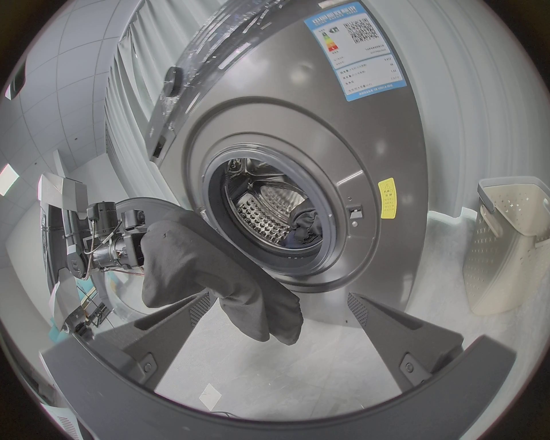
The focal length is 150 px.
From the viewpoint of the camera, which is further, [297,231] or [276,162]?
[297,231]

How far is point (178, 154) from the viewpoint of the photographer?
0.991ft

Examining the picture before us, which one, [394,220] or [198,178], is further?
[198,178]

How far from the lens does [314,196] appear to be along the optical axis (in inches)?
8.36

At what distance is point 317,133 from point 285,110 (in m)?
0.051

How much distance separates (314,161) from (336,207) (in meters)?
0.074

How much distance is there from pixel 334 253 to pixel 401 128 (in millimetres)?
220

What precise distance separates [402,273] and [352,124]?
9.91 inches

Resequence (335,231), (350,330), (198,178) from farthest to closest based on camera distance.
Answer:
(350,330), (198,178), (335,231)

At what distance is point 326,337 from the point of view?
1.404 ft

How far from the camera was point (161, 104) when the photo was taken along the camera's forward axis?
23.3 cm

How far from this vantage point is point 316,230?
1.253 feet

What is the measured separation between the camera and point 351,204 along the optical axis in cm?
19.6

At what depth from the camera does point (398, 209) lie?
15.7cm

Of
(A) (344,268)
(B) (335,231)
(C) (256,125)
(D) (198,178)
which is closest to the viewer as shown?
(C) (256,125)

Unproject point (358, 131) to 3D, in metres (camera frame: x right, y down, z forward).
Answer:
(0.091, -0.097, 0.135)

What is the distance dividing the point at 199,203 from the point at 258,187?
306 millimetres

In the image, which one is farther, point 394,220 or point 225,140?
point 225,140

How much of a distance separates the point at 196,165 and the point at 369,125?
1.089ft

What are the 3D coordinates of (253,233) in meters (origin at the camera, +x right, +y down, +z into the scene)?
(-0.072, 0.047, 0.485)

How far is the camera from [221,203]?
0.388m

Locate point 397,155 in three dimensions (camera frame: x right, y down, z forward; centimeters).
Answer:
(13.5, -7.0, 12.8)

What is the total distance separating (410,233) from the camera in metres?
0.164
